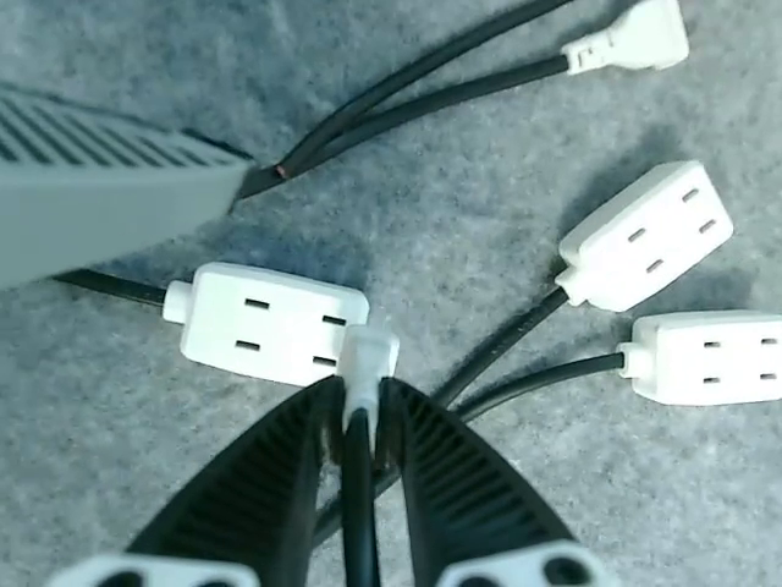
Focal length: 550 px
**If a visual-servo error is the white sockets's pixel position minus the white plug's, does the x part of that error point left or right?
Options: right | left**
right

**In the camera image, is it false that the white sockets isn't on the white plug's right?
Options: yes | no**
yes

